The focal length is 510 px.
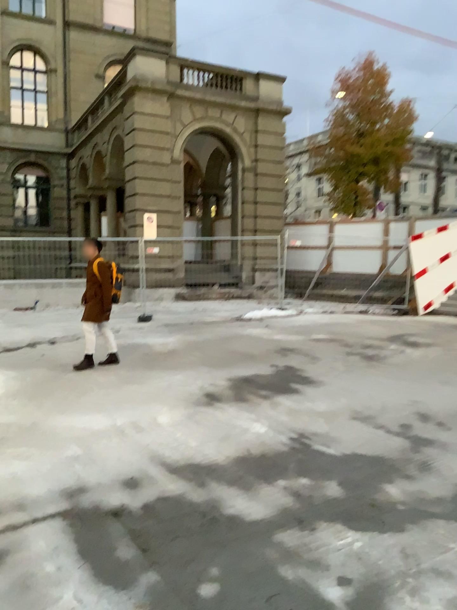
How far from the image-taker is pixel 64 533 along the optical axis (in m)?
2.72

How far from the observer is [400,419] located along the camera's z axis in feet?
14.6

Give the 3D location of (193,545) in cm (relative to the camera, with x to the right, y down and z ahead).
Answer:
(-18, 126, 258)

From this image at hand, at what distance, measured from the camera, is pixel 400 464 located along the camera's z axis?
3.55m

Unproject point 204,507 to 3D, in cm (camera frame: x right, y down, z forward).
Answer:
(-13, 123, 297)

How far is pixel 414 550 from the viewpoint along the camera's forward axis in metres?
2.51

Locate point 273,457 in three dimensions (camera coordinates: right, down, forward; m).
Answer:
(0.34, 1.17, 3.73)

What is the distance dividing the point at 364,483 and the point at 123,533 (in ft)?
5.07

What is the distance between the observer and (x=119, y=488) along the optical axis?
128 inches

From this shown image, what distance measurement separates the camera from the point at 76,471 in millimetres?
3508

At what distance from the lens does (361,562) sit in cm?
243

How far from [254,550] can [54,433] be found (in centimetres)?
236

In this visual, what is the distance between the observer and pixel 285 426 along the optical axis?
4.40 m

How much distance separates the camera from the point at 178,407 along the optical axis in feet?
16.3
